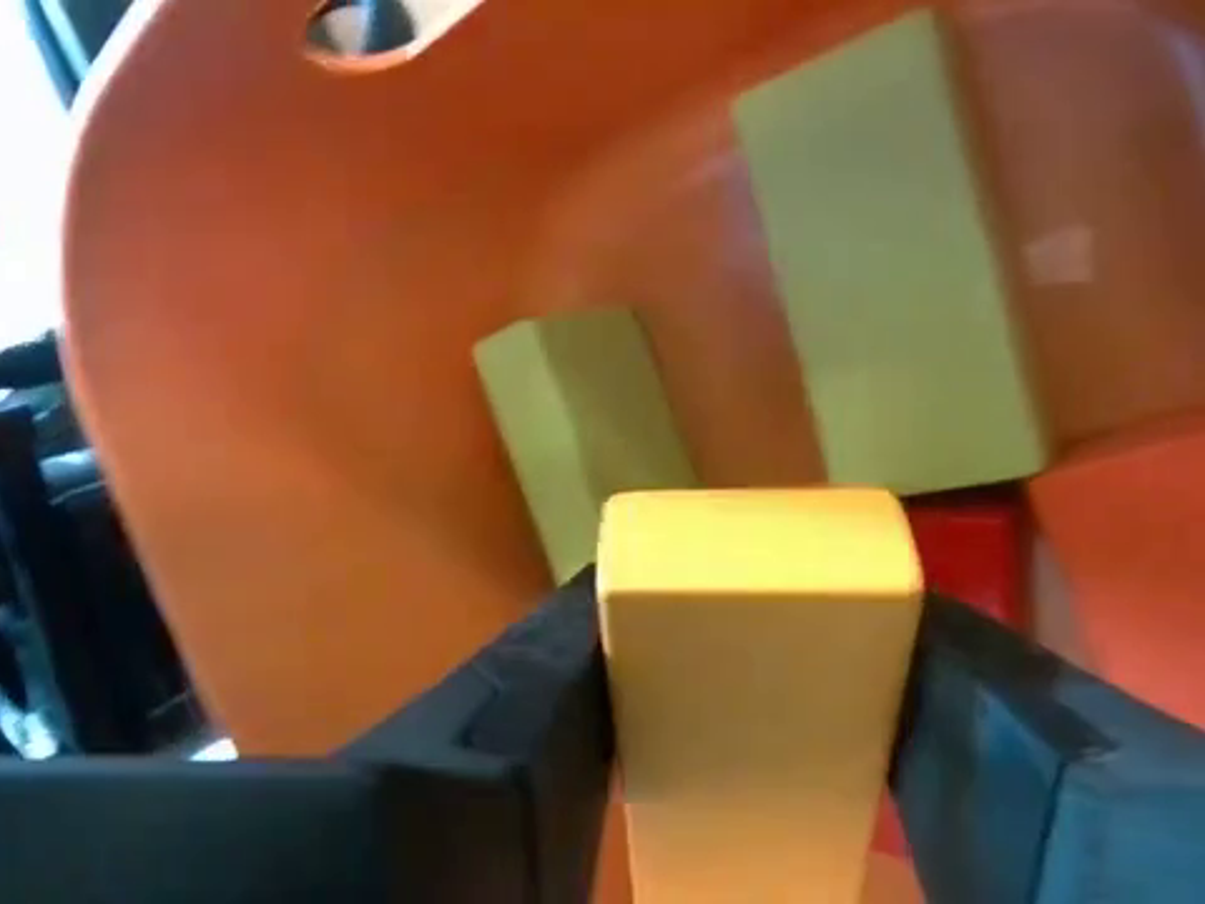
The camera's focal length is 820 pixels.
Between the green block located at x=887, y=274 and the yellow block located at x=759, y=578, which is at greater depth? The green block.
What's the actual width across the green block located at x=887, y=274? ~29 mm.
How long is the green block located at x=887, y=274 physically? ~61 mm.
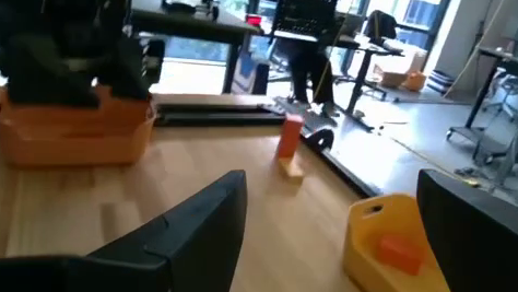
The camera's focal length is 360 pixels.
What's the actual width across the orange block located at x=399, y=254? ~61 mm.
